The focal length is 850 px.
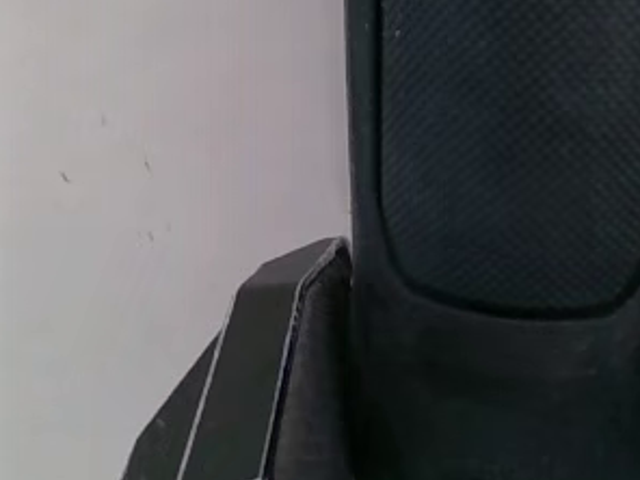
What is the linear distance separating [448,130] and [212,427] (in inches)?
1.18

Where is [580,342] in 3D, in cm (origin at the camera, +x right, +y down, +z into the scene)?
(2.3, 0.9, 7.3)

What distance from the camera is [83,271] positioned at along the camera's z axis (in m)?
0.118

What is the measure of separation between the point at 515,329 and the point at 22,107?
0.222 feet

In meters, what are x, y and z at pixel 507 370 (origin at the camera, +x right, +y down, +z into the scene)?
(0.017, 0.012, 0.075)

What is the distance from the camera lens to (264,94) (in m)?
0.097

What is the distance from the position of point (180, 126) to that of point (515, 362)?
50 millimetres

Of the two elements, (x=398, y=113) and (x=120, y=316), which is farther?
(x=120, y=316)

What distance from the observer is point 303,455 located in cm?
7.1

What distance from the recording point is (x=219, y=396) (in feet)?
0.229

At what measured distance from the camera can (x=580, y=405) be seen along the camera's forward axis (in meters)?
0.075

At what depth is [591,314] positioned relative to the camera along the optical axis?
0.072m

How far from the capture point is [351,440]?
91 millimetres

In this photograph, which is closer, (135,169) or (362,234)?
(362,234)

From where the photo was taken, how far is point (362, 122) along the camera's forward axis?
74 millimetres

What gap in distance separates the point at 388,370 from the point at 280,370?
0.047 feet

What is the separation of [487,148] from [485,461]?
0.101 feet

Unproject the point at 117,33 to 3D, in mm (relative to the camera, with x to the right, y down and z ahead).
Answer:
(-23, -24, 100)

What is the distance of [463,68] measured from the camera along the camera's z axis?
66 millimetres

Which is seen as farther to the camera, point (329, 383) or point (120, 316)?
point (120, 316)
